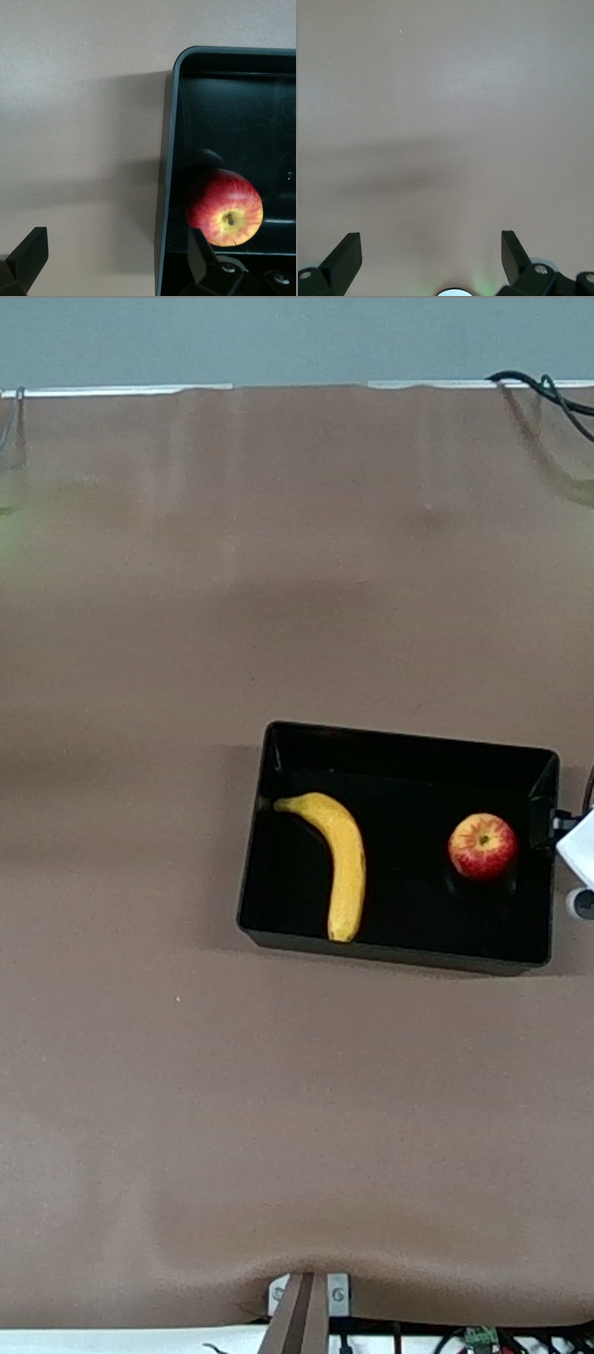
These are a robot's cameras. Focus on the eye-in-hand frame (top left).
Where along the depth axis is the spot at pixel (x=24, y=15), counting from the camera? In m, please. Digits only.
0.227
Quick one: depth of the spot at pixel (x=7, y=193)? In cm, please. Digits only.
27.5
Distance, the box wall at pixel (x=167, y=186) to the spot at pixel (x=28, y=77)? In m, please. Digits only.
0.185
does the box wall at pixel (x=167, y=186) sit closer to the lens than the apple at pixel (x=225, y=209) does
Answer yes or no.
yes
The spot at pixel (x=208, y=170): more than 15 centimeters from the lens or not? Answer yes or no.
yes
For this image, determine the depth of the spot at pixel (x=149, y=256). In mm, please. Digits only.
310
